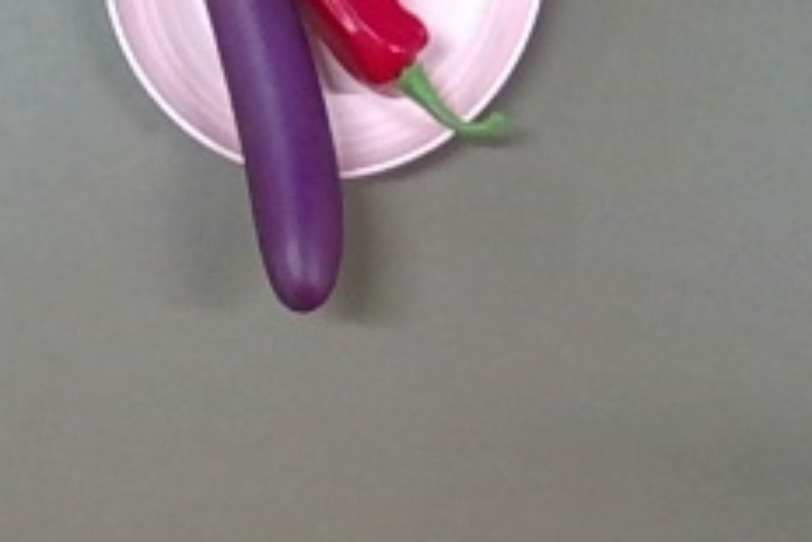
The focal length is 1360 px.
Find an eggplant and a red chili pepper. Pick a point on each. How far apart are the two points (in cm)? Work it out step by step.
Eggplant: at (281, 117), depth ≈ 57.6 cm
Red chili pepper: at (376, 33), depth ≈ 59.6 cm
Difference across the image ≈ 5.8 cm
Depth difference = 59.6 − 57.6 = 2.0 cm
Distance = √(difference across the image² + depth difference²) = √(5.8² + 2.0²) = 6.1 cm
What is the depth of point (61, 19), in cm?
63.6
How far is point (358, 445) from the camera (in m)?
0.667
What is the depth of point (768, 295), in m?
0.649
